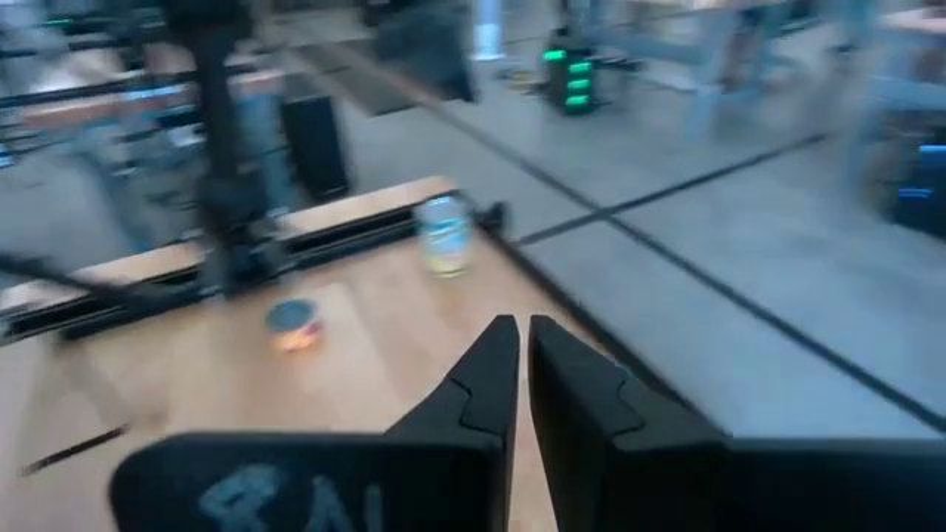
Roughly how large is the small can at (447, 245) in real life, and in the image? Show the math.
True span ~ 11.8 cm
Edges: (438, 197), (453, 275)
Span in the image = sqrt((453 - 438)**2 + (275 - 197)**2) = 79 px
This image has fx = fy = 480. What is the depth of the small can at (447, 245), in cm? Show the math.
Depth = focal length * true span / span in the image = 480 * 11.8 / 79 = 71.7 cm
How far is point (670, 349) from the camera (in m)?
1.754
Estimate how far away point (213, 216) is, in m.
0.642
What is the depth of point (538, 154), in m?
3.284
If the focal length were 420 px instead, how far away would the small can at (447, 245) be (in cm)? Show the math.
Depth = focal length * true span / span in the image = 420 * 11.8 / 79 = 62.7 cm
